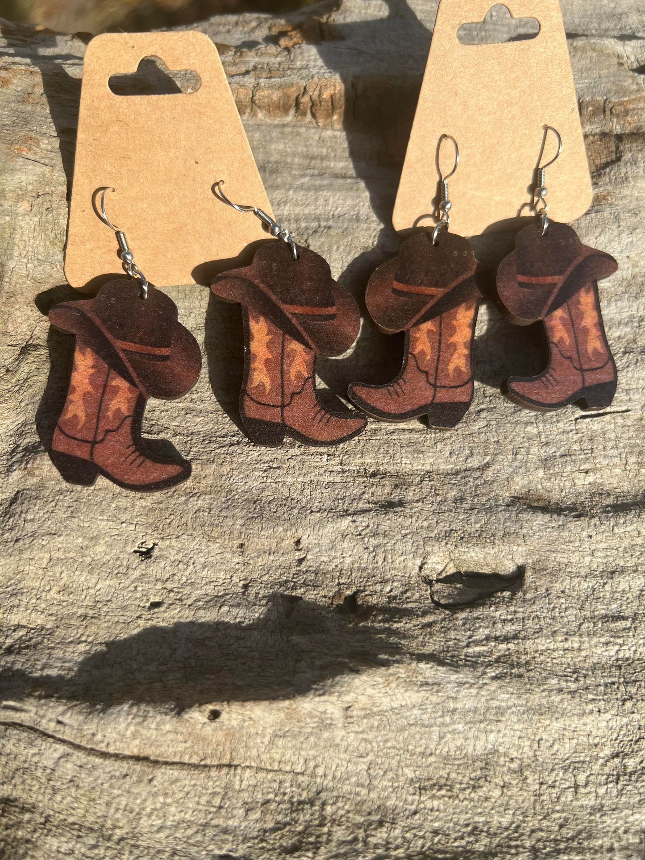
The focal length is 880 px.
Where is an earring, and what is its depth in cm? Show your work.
Pixel: (121, 378)
Endpoints: (111, 190), (114, 482)
Size in pixels = √((114 - 111)² + (482 - 190)²) = 292 px
True size ≈ 5.7 cm
Depth = focal length × true size / size in pixels = 880 × 5.7 / 292 = 17.2 cm
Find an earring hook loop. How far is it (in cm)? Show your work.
Pixel: (445, 187)
Endpoints: (435, 244), (449, 134)
Size in pixels = √((449 - 435)² + (244 - 134)²) = 111 px
True size ≈ 2.4 cm
Depth = focal length × true size / size in pixels = 880 × 2.4 / 111 = 19.0 cm
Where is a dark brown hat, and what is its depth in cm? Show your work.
Pixel: (135, 335)
Endpoints: (63, 303), (197, 376)
Size in pixels = √((197 - 63)² + (376 - 303)²) = 153 px
True size ≈ 3.1 cm
Depth = focal length × true size / size in pixels = 880 × 3.1 / 153 = 17.8 cm
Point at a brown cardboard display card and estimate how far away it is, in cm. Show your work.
Pixel: (158, 164)
Endpoints: (158, 33), (160, 285)
Size in pixels = √((160 - 158)² + (285 - 33)²) = 252 px
True size ≈ 5.2 cm
Depth = focal length × true size / size in pixels = 880 × 5.2 / 252 = 18.2 cm
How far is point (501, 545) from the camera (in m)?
0.17
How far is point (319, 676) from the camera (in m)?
0.15
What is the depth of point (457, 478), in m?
0.18
